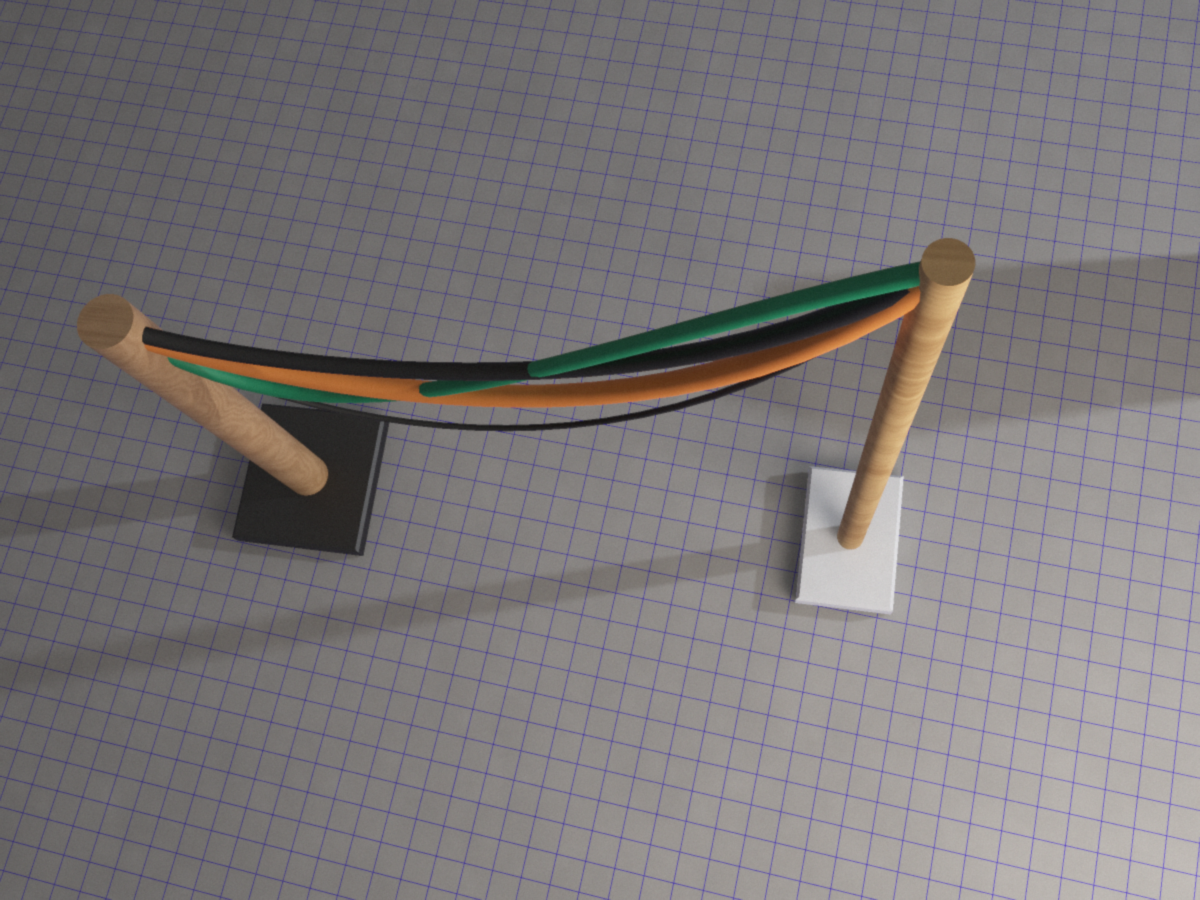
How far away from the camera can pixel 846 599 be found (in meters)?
0.77

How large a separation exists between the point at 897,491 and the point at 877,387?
7.7 cm

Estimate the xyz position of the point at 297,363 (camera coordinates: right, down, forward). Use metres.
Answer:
(-0.143, -0.041, 0.587)

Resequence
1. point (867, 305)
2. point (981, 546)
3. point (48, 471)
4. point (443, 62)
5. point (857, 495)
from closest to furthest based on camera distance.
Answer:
point (867, 305) → point (857, 495) → point (981, 546) → point (48, 471) → point (443, 62)

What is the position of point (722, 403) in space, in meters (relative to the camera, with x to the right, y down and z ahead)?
(0.082, -0.031, 0.832)

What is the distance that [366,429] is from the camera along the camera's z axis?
2.757 feet

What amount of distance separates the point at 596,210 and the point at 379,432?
220 millimetres

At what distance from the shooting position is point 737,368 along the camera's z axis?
505 mm

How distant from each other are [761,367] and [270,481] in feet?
1.48

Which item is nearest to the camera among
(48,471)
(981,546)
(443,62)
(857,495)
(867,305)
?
(867,305)

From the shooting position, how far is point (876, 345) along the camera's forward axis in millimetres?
830

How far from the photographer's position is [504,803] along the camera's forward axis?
775mm

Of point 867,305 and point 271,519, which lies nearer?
point 867,305

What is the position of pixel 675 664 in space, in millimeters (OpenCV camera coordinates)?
(48, 136, 787)

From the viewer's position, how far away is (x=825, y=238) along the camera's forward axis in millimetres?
856

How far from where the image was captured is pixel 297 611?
826mm

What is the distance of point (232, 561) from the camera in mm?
841

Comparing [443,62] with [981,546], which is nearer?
[981,546]

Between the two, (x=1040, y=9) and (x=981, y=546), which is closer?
(x=981, y=546)

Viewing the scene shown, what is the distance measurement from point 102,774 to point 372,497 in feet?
0.82

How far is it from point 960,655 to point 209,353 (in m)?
0.48

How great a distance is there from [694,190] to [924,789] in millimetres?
429

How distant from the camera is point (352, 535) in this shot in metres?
0.82
